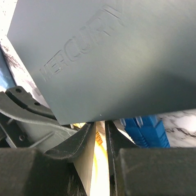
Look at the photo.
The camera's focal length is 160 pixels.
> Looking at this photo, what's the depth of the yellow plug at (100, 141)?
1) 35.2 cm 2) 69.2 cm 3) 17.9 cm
3
